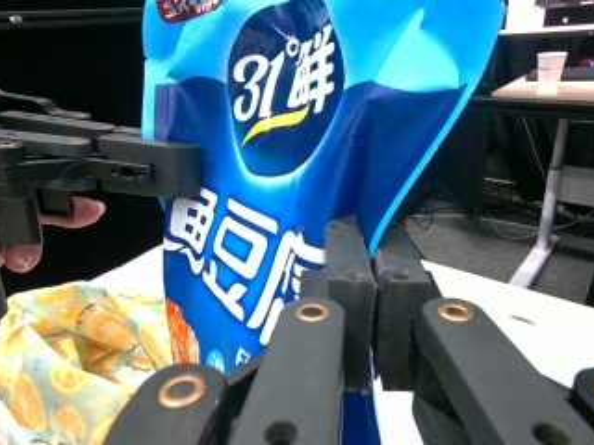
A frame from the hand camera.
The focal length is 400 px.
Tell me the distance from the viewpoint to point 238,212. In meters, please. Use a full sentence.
The distance from the camera to point 238,212 comes out to 0.160 metres.
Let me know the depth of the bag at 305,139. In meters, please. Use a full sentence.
The depth of the bag at 305,139 is 0.123 metres.
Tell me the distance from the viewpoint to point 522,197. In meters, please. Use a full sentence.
From the viewpoint of this photo, point 522,197 is 1.994 metres away.
